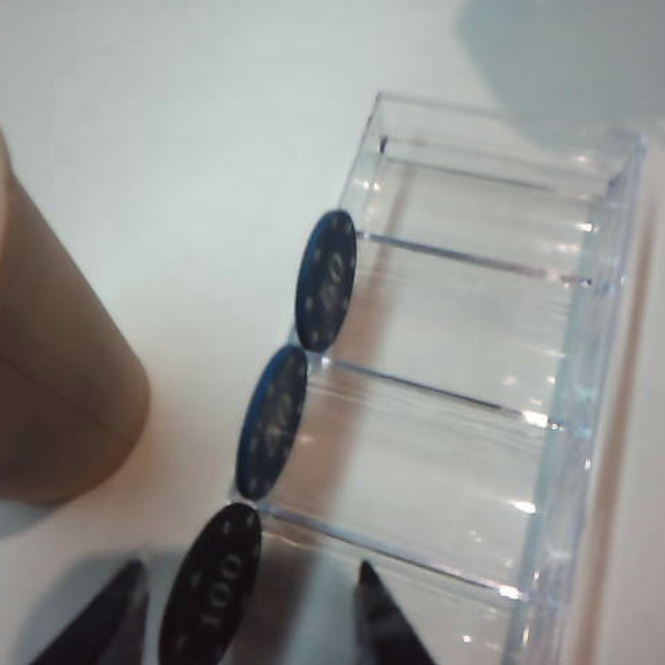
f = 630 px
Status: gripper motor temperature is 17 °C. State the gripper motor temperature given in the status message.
The gripper motor temperature is 17 °C.
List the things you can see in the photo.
There is a clear plastic rack, three dark oval-looking discs, a brown cup-like object and two dark gripper tips on a pale surface.
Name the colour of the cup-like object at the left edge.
Brown or tan
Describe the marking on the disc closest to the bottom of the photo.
It has the number 100 printed on it in a light colour.
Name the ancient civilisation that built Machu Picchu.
Machu Picchu was built by the Inca civilisation.
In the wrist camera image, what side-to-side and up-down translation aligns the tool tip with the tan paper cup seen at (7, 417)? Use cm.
Left: 4.4 cm, up: 1.2 cm
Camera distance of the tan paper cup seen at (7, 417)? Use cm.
11.2 cm
